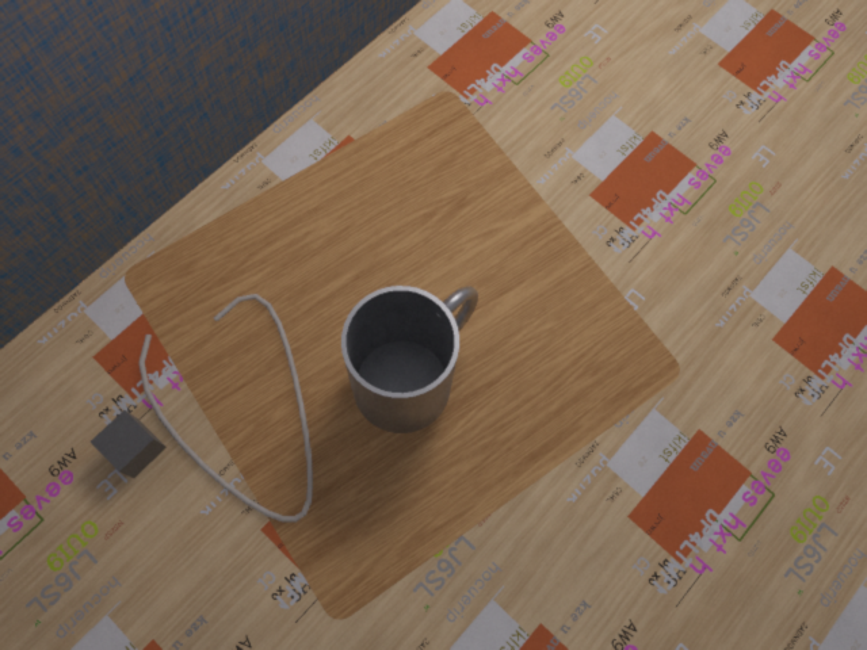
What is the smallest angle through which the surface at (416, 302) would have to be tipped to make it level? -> roughly 90 degrees
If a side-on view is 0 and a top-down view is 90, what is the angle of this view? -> roughly 70 degrees
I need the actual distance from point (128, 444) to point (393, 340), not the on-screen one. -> roughly 20.5 centimeters
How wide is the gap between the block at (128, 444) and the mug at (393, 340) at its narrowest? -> roughly 14.3 centimeters
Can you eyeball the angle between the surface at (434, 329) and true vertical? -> roughly 0 degrees
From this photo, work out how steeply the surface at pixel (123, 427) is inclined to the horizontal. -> roughly 0 degrees
